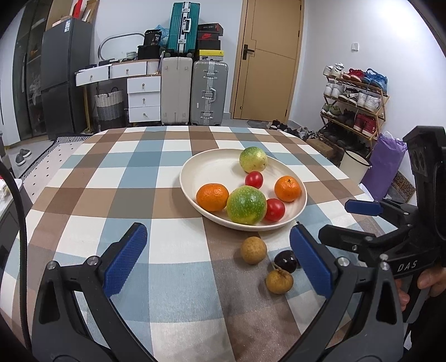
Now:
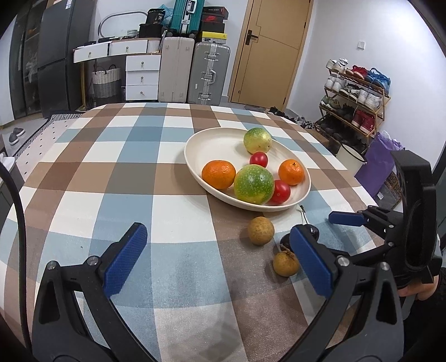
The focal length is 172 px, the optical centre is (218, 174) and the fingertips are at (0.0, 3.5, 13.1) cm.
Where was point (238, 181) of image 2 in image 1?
[230, 204]
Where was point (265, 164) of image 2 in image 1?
[260, 184]
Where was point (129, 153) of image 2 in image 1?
[129, 178]
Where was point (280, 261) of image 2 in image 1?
[272, 279]
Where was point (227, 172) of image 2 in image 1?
[219, 195]
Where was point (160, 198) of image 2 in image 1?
[158, 222]
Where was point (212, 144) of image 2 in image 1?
[209, 166]
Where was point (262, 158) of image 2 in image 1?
[257, 177]
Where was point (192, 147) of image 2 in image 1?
[188, 171]
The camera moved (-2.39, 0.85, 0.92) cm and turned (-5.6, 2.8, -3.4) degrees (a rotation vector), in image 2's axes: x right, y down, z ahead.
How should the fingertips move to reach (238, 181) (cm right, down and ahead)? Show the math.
Same point in image 1: (230, 204)
Lens distortion: small
With the camera's turn undone = (230, 204) rotated by (5.6, -2.8, 3.4) degrees = (220, 187)
Shift in x = 220 − 238 = -18 px
Pixels from centre = 220 − 218 = 2 px
Depth = (focal length × move right − pixels from centre × move ahead) ÷ shift = (172 × (-2.39) − 2 × 0.92) ÷ (-18) = (-411.08 − 1.84) ÷ (-18) = -412.92 ÷ (-18) = 22.9 cm
Right of the camera = (x − centre x) × depth ÷ focal length = (238 − 218) × 22.9 ÷ 172 = 2.7 cm
Down from the camera = (y − centre y) × depth ÷ focal length = (181 − 174) × 22.9 ÷ 172 = 0.9 cm
Offset = (right, down, depth) − fingertips = (2.7, 0.9, 22.9) − (0.0, 3.5, 13.1) = (2.7, -2.6, 9.8) cm
Would closing now pinch that exact spot? no
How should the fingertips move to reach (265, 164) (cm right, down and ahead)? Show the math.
Same point in image 1: (260, 184)
Lens distortion: small
With the camera's turn undone = (260, 184) rotated by (5.6, -2.8, 3.4) degrees = (251, 169)
Shift in x = 251 − 265 = -14 px
Pixels from centre = 251 − 218 = 33 px
Depth = (focal length × move right − pixels from centre × move ahead) ÷ shift = (172 × (-2.39) − 33 × 0.92) ÷ (-14) = (-411.08 − 30.36) ÷ (-14) = -441.44 ÷ (-14) = 31.5 cm
Right of the camera ≈ 8.8 cm
Down from the camera ≈ -1.8 cm
Offset = (right, down, depth) − fingertips = (8.8, -1.8, 31.5) − (0.0, 3.5, 13.1) = (8.8, -5.3, 18.4) cm
Would closing now pinch that exact spot? no
